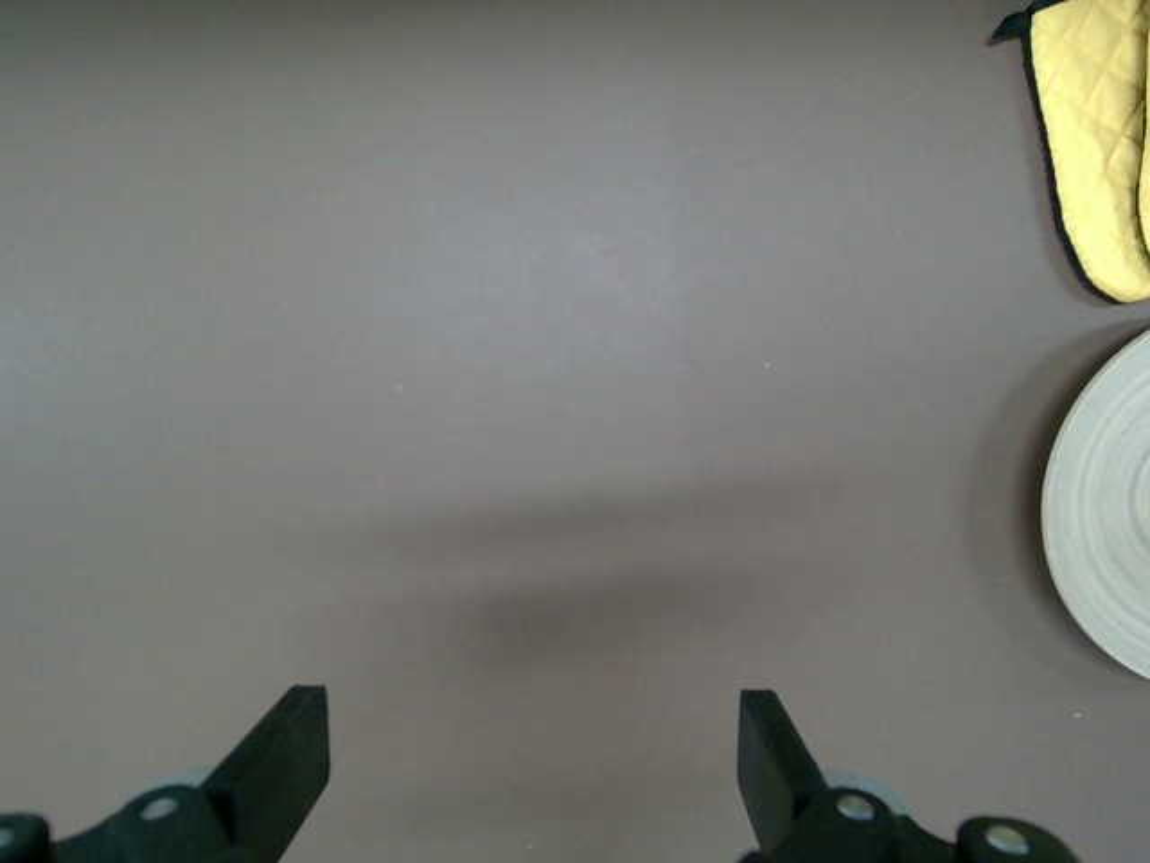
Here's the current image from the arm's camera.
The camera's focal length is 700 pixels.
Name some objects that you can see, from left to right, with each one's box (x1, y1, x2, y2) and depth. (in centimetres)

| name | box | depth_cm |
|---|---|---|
| yellow oven mitt | [994, 0, 1150, 302] | 49.7 |
| white round plate | [1042, 333, 1150, 678] | 51.5 |

